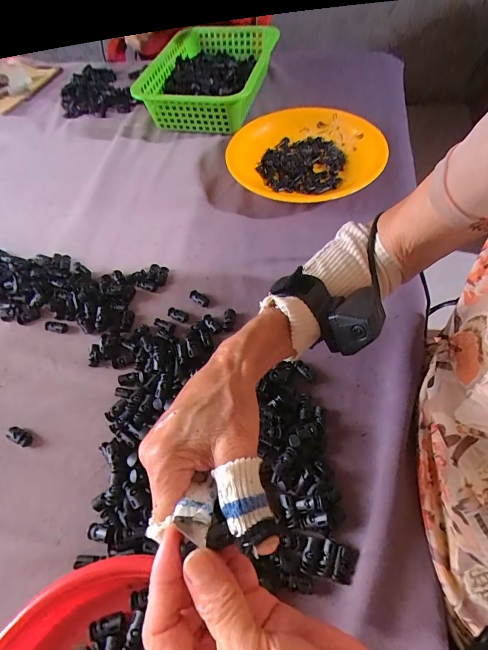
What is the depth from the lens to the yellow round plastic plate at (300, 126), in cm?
58.8
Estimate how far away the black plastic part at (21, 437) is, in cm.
38.3
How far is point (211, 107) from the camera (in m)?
0.690
